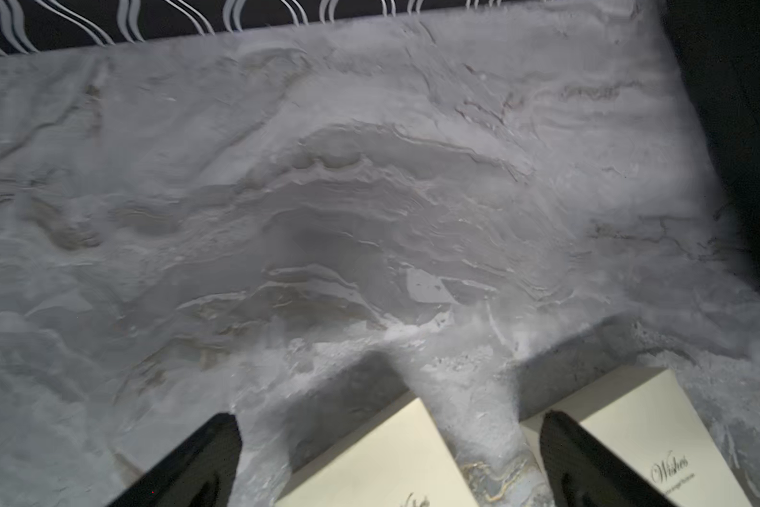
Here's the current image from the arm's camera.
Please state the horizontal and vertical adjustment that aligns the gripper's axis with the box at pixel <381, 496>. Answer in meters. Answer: 0.005 meters to the left / 0.078 meters down
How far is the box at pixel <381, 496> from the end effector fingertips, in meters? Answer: 0.082 meters
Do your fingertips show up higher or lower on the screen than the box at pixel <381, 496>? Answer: higher
